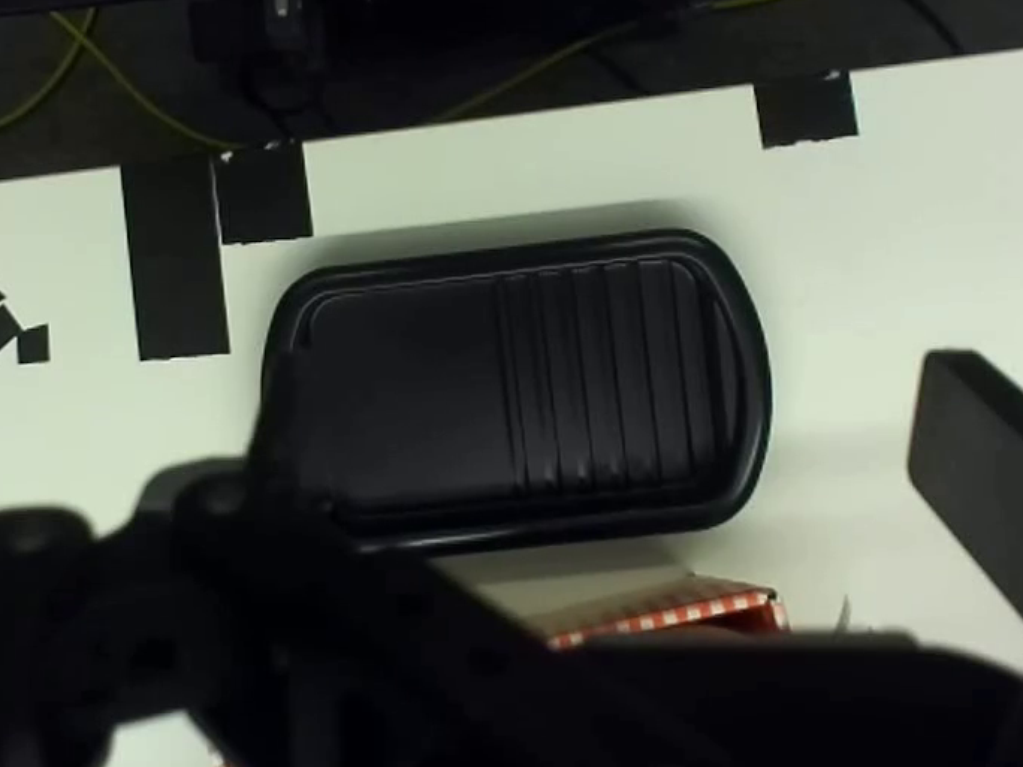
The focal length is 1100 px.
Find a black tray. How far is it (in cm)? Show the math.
Position in the image: (527, 405)
Edge pixels: (494, 252), (523, 545)
Span in pixels = sqrt((523 - 494)^2 + (545 - 252)^2) = 294 px
Actual span ≈ 15.0 cm
Depth = focal length * actual span / span in pixels = 1100 * 15.0 / 294 = 56.1 cm
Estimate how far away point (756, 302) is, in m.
0.58
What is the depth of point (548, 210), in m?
0.58
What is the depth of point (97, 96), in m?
1.41
